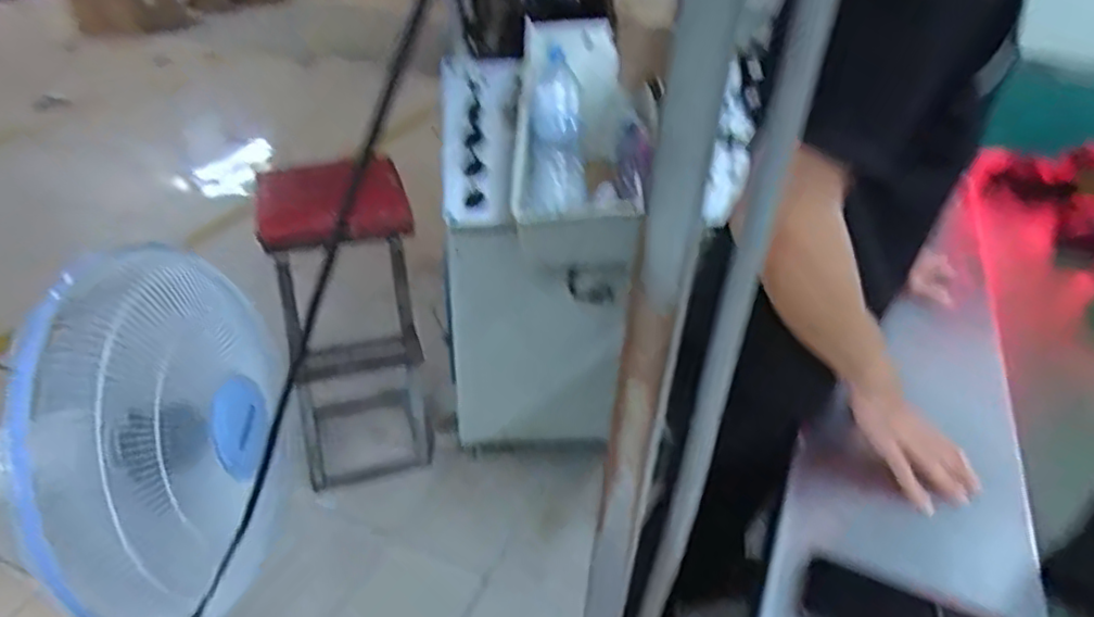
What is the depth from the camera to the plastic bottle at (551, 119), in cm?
122.3
